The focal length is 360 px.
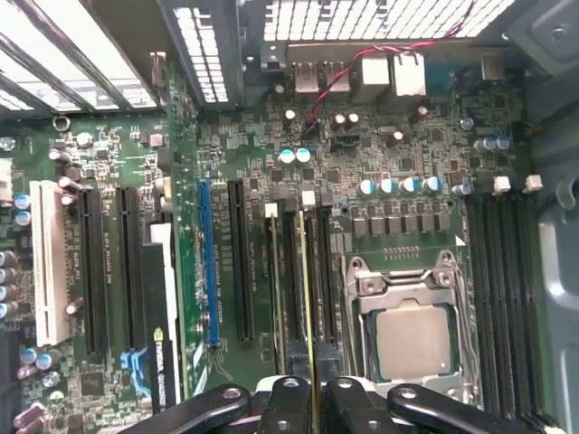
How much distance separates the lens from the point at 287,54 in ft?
0.612

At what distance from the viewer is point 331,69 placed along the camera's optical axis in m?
0.200

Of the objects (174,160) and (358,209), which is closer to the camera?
(174,160)

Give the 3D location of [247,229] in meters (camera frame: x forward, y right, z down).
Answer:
(0.207, -0.023, 0.004)

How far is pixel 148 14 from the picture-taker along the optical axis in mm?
117

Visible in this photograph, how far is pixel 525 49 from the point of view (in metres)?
0.177

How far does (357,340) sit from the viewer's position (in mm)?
208

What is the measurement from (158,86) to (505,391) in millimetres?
250

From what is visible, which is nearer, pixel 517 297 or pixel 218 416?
pixel 218 416

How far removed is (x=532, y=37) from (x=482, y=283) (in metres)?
0.135

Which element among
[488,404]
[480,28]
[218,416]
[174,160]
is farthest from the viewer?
[488,404]

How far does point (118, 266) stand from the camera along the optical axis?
7.90 inches

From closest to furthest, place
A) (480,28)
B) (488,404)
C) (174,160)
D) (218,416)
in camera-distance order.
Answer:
1. (218,416)
2. (174,160)
3. (480,28)
4. (488,404)

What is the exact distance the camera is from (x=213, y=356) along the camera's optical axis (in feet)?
0.672

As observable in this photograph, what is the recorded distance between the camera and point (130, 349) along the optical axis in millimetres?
190

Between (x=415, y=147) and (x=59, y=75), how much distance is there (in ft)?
0.629

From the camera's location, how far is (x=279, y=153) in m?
0.212

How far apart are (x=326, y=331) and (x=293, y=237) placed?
58 millimetres

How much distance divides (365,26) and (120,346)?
211 millimetres

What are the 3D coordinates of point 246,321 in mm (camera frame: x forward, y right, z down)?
(199, -23, 55)

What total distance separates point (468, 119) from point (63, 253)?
0.250 meters

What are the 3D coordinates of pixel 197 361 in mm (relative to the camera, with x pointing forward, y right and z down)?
(154, -39, 60)

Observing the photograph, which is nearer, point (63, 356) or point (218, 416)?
point (218, 416)
